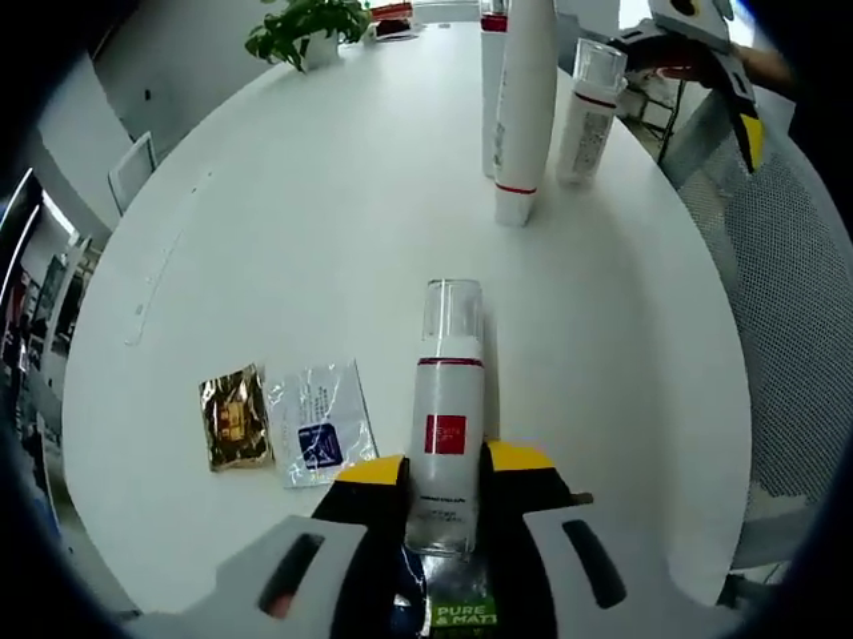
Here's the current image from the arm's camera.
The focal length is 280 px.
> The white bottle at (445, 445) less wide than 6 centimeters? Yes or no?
Yes.
